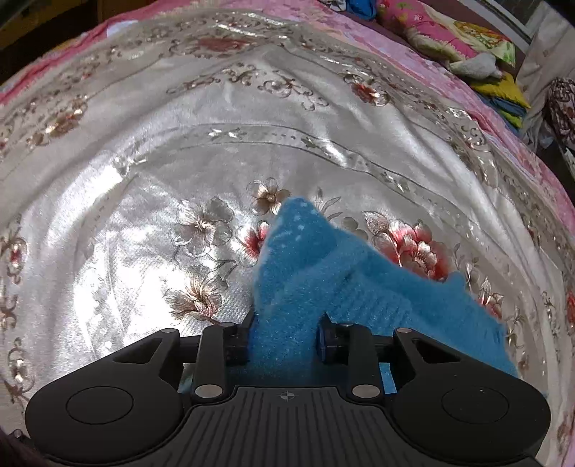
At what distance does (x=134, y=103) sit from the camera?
25.2cm

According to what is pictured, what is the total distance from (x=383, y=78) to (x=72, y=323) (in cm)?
57.3

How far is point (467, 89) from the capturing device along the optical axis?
0.62 metres

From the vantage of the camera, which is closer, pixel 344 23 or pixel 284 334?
pixel 284 334

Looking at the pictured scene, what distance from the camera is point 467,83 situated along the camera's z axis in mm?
909

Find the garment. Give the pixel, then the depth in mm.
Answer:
[323,272], 131 mm

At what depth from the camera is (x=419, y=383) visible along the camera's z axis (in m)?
0.06

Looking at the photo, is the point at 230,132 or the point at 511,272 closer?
the point at 230,132

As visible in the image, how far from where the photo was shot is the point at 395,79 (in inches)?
16.88

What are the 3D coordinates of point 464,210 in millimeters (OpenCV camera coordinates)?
(240, -51, 306)

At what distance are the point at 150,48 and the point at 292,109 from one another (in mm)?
291

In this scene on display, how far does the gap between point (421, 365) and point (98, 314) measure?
19.6cm

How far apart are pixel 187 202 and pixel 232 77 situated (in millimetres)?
194

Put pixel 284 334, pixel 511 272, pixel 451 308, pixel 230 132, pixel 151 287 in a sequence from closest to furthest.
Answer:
pixel 284 334 → pixel 151 287 → pixel 451 308 → pixel 230 132 → pixel 511 272

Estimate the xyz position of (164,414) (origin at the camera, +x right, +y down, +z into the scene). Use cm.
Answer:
(-2.7, 3.7, 4.6)

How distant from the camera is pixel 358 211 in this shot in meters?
0.26

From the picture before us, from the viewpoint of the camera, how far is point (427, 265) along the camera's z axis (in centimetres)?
25.7

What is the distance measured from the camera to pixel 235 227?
0.709 feet
